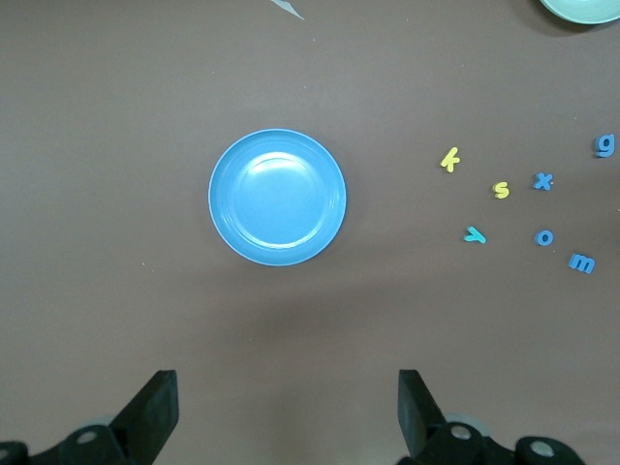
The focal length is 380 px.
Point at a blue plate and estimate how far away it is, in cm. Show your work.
Position in the image: (276, 188)
Edge pixels: (209, 197), (345, 197)
Apparent size = 345 - 209 = 136 px
Physical size ≈ 19.6 cm
Distance from the camera = focal length · physical size / apparent size = 380 · 19.6 / 136 = 54.8 cm
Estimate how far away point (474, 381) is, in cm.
62.6
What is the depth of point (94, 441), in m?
0.101
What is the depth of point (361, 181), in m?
0.566
